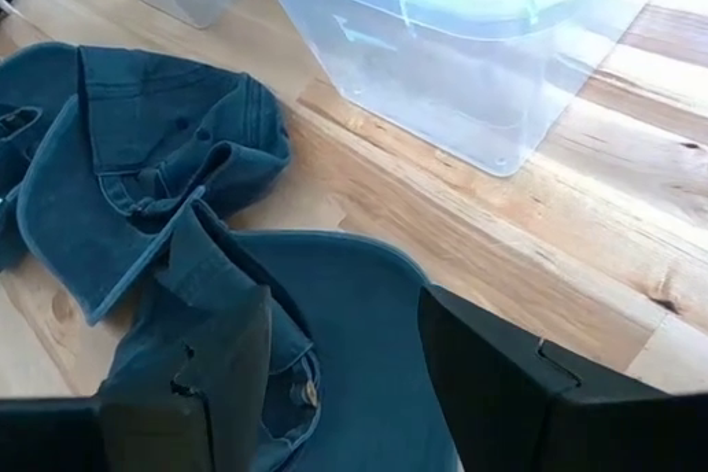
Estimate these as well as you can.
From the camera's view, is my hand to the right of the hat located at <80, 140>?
Yes.
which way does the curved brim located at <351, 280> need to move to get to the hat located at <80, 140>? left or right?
Left.
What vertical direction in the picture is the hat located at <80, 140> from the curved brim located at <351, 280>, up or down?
Up.
